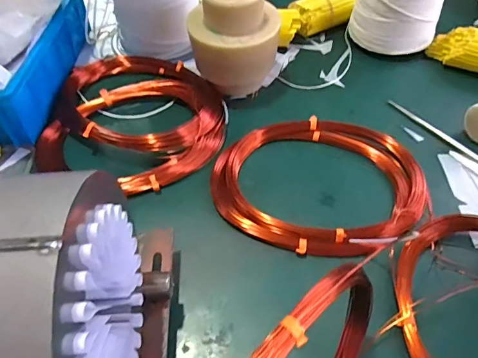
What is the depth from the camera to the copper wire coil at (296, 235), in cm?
43.4
